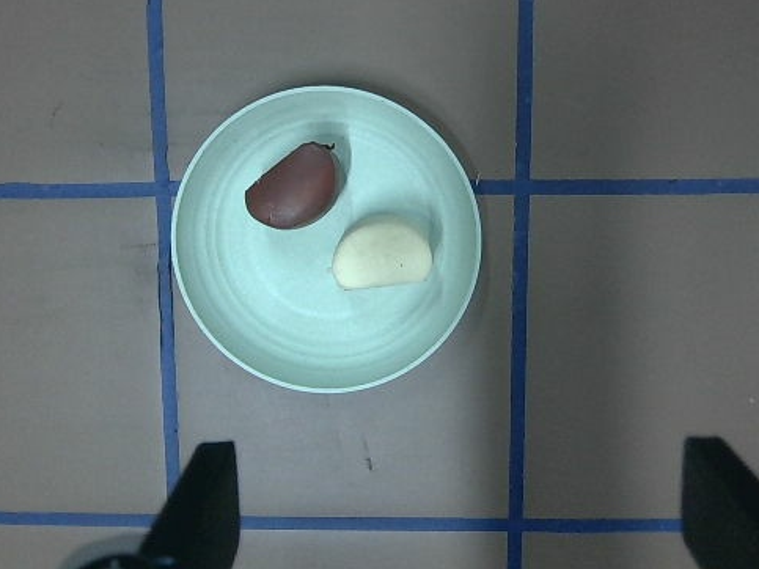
<question>Is the white bun near (382, 255) more than 3 cm wide, edge to edge? Answer in JSON.</question>
<answer>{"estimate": true}</answer>
<question>How far away from the viewer does the white bun near (382, 255) sit, in centimetres? Answer in JSON.</question>
<answer>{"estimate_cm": 45.1}</answer>
<question>Can you measure the brown bun near (296, 189) to the white bun near (382, 255), in centimetres? Answer in JSON.</question>
<answer>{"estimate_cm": 6.7}</answer>
